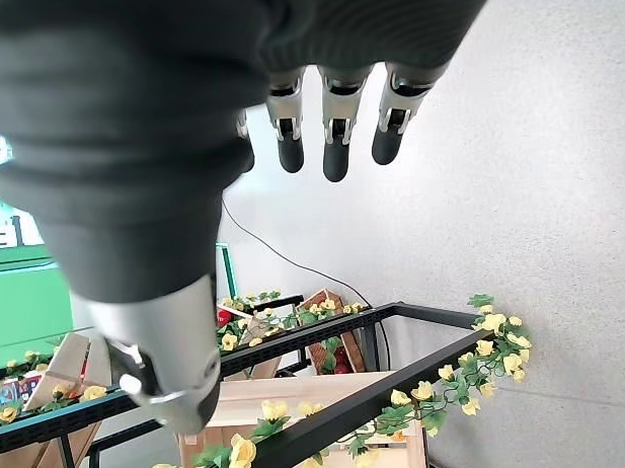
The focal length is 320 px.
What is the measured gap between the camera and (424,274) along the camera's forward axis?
855 mm

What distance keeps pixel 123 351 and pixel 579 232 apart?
73.1 cm

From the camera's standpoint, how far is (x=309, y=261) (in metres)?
1.322

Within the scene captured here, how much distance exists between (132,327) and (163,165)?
0.135ft

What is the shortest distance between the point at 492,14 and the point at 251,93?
0.829 m

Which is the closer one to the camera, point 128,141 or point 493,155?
point 128,141

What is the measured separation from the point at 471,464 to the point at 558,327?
40.3cm

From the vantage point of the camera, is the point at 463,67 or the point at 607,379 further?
the point at 463,67

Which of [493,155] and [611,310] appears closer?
[611,310]

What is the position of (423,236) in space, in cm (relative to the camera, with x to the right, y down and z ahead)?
(29.0, 0.8, 85.2)

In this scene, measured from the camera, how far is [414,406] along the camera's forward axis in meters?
0.435

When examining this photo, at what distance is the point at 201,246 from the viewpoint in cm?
7.2

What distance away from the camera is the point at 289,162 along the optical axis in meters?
0.194

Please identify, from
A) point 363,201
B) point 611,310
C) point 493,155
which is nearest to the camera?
point 611,310

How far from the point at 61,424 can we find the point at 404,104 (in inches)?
21.95

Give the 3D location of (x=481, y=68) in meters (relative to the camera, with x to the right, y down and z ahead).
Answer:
(0.352, -0.344, 0.708)

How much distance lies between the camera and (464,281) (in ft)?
2.517

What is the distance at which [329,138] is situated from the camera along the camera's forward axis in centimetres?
17.4

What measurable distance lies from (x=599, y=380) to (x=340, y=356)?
69.2 cm

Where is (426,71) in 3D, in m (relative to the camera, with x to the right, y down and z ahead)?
(0.035, -0.050, 0.105)

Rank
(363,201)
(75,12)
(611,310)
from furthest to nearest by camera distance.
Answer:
(363,201), (611,310), (75,12)

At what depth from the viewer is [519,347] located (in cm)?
59.8

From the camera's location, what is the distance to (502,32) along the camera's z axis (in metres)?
0.667
